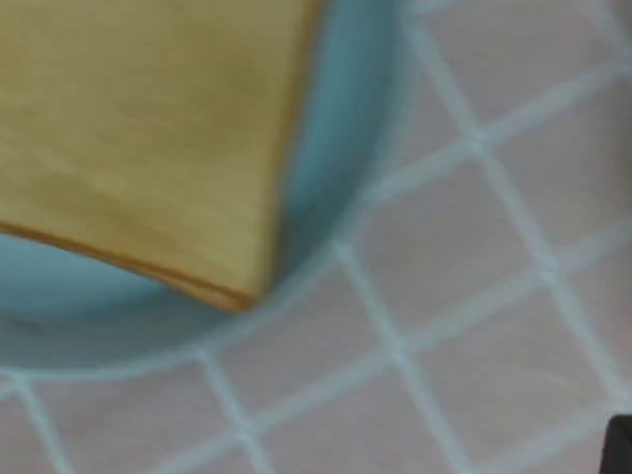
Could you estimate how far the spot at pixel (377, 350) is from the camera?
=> 0.262 m
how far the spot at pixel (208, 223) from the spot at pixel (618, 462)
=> 0.138 m
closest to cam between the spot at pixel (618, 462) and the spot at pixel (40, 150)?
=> the spot at pixel (618, 462)
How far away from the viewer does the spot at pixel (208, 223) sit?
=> 0.227 m
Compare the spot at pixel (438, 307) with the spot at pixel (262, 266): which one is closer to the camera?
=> the spot at pixel (262, 266)
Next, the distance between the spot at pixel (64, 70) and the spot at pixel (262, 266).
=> 0.069 m
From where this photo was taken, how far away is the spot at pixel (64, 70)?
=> 0.229 m
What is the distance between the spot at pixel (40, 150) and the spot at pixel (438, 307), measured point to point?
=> 0.117 m
